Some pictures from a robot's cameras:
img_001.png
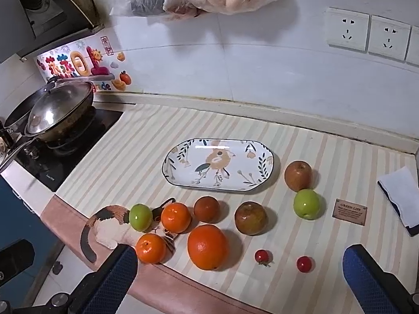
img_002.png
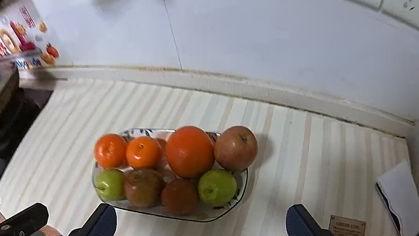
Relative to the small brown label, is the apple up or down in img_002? up
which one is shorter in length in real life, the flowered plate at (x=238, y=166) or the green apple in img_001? the green apple
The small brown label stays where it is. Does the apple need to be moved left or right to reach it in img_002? right
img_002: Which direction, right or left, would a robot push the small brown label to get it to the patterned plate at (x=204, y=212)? left
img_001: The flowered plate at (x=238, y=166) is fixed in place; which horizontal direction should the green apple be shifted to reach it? left
